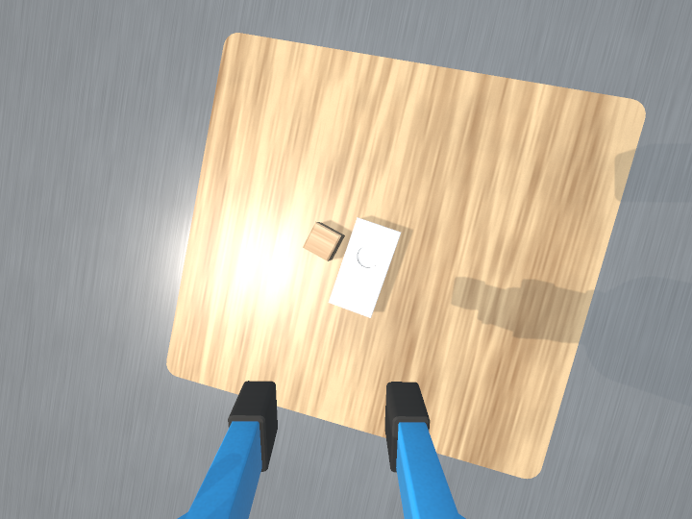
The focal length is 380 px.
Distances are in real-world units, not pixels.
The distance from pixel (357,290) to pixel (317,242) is 0.047 m.
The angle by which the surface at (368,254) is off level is 0°.
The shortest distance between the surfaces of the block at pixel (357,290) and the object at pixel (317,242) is 0.007 m.
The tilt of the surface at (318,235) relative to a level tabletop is 0°.
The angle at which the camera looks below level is 81°.
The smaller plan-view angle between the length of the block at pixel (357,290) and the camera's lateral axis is 71°.
